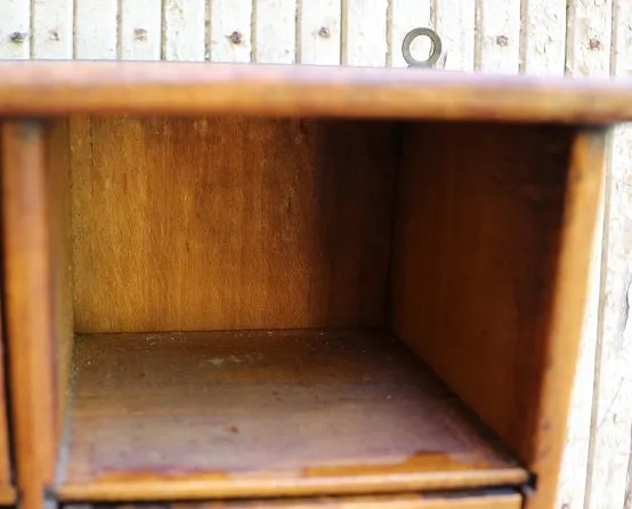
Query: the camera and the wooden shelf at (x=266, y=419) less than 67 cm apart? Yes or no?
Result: yes
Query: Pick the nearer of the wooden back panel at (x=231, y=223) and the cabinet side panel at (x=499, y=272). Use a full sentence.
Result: Between the wooden back panel at (x=231, y=223) and the cabinet side panel at (x=499, y=272), the lens is nearest to the cabinet side panel.
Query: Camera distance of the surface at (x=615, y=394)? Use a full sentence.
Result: The depth of the surface at (x=615, y=394) is 66.8 cm.
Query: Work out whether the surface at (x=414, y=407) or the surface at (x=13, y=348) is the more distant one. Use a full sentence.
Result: Of the surface at (x=414, y=407) and the surface at (x=13, y=348), the one farther from the camera is the surface at (x=414, y=407).
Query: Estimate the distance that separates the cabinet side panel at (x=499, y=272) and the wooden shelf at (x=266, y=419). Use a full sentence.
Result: distance from the cabinet side panel at (x=499, y=272) to the wooden shelf at (x=266, y=419) is roughly 10.4 cm
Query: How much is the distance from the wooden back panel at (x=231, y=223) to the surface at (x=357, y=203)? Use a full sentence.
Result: A string stretched from the wooden back panel at (x=231, y=223) to the surface at (x=357, y=203) would measure 6.2 cm.
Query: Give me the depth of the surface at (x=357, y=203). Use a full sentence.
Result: The z-distance from the camera to the surface at (x=357, y=203) is 57.2 cm.
